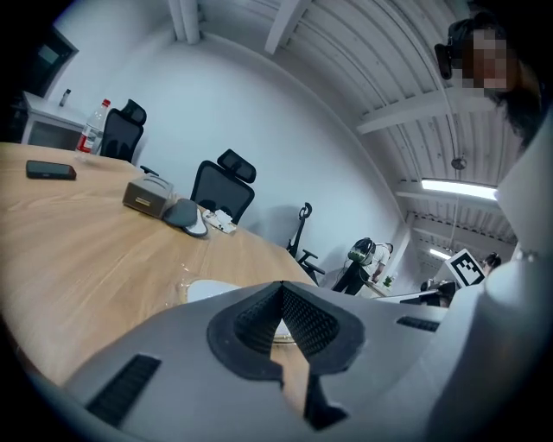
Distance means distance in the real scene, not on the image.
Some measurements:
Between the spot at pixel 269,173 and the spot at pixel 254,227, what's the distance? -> 68.8 centimeters
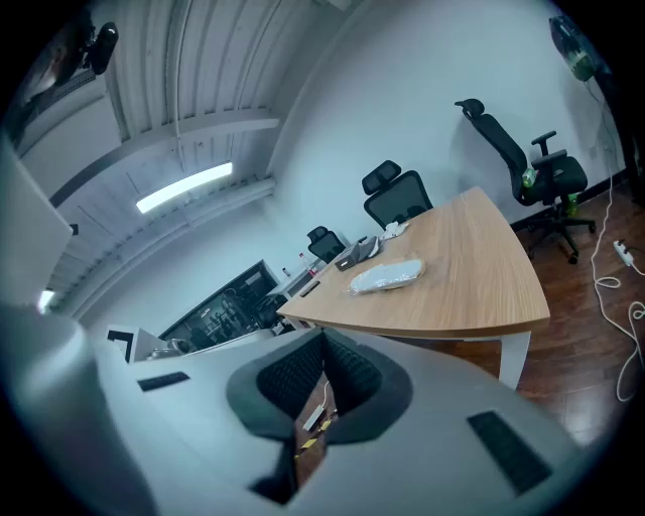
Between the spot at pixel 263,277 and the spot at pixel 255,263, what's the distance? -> 35.9 centimeters
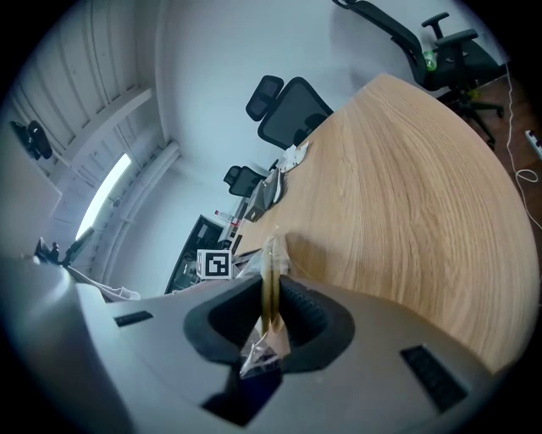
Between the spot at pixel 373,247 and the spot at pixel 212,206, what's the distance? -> 301.4 centimeters
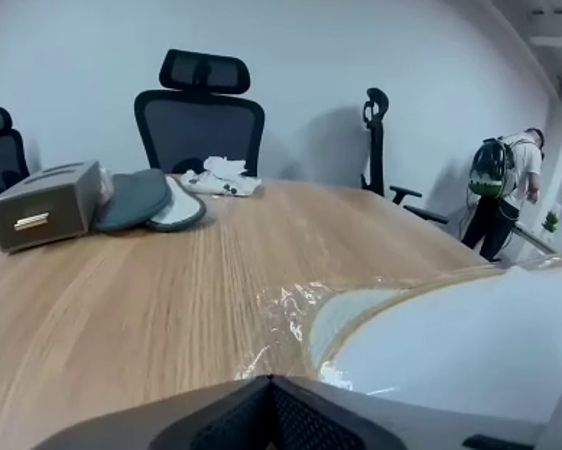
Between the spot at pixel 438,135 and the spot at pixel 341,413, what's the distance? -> 220.1 centimeters
